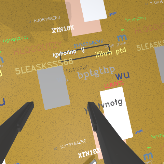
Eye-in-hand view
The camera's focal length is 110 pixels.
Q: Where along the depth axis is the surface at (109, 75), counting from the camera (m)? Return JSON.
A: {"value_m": 0.290}
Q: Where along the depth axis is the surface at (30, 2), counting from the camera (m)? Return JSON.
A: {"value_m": 0.260}
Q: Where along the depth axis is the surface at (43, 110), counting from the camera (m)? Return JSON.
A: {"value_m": 0.257}
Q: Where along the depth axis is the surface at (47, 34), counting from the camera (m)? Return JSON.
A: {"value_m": 0.265}
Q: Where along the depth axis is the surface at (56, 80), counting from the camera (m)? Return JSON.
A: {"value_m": 0.265}
